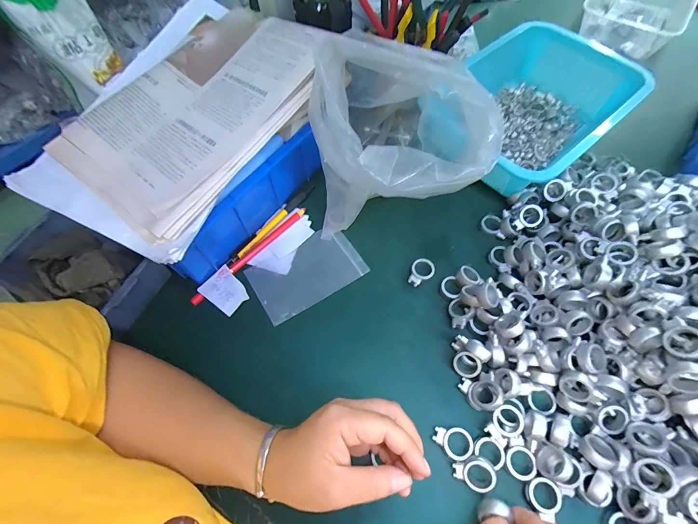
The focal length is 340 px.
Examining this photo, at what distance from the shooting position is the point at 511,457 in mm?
297

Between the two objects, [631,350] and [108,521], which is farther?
[631,350]

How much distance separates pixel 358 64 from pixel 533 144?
0.28 meters

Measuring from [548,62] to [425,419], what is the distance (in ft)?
1.73

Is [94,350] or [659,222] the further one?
[659,222]

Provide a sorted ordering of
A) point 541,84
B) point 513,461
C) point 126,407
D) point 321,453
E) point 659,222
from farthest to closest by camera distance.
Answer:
point 541,84, point 659,222, point 513,461, point 126,407, point 321,453

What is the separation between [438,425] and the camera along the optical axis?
0.32m

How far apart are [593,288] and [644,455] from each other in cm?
14.3

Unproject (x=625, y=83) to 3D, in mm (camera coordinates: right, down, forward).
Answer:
(377, -243, 458)

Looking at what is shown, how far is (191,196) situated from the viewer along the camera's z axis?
12.48 inches

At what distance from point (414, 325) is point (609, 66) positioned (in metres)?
0.46

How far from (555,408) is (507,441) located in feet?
0.19

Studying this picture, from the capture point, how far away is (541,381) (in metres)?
0.32

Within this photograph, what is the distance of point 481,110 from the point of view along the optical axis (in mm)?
297

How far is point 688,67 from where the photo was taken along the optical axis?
1.727ft

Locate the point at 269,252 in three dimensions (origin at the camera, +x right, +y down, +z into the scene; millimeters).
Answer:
(-98, -12, 414)

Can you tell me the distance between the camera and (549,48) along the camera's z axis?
19.05 inches

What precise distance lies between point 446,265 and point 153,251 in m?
0.30

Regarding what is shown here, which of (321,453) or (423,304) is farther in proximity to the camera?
(423,304)

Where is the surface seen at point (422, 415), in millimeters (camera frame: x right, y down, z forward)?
(70, 145, 318)

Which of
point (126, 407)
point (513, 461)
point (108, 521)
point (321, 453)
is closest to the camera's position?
point (108, 521)

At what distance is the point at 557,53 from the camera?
1.593 ft

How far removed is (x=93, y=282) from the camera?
0.34 metres
